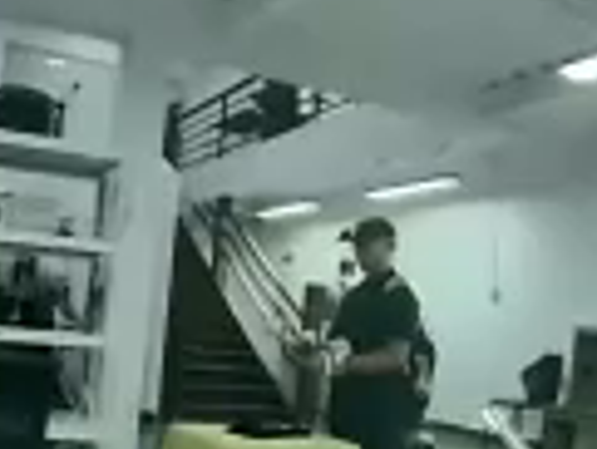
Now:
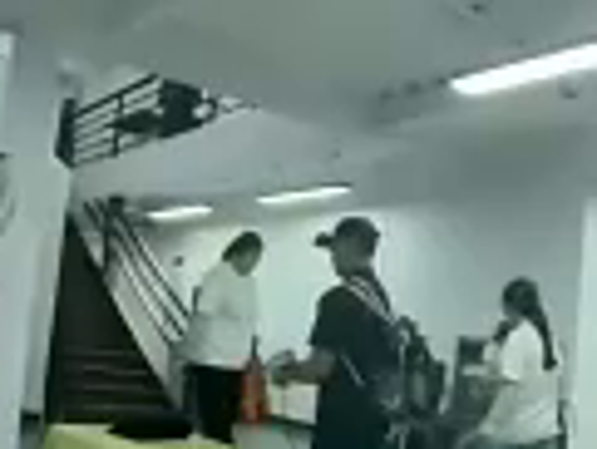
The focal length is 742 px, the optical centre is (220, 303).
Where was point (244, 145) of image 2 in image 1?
[350, 141]
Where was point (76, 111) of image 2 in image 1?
[180, 113]
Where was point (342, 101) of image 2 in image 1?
[448, 93]
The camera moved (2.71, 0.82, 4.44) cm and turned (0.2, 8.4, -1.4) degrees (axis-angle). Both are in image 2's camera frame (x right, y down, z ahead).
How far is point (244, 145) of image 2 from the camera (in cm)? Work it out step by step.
Match in image 1: (350, 141)
Lens distortion: small
Corrected for the turn = (350, 141) rotated by (-0.2, -8.4, 1.4) degrees = (244, 148)
Parallax in y = 148 - 145 = 3 px, too small to triangulate
Depth by eye: about 597.0 cm
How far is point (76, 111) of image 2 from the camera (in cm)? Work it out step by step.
Match in image 1: (180, 113)
Lens distortion: small
Corrected for the turn = (180, 113) rotated by (-0.2, -8.4, 1.4) degrees = (74, 110)
Parallax in x = 74 - 76 = -2 px, too small to triangulate
Depth by eye: about 674.8 cm
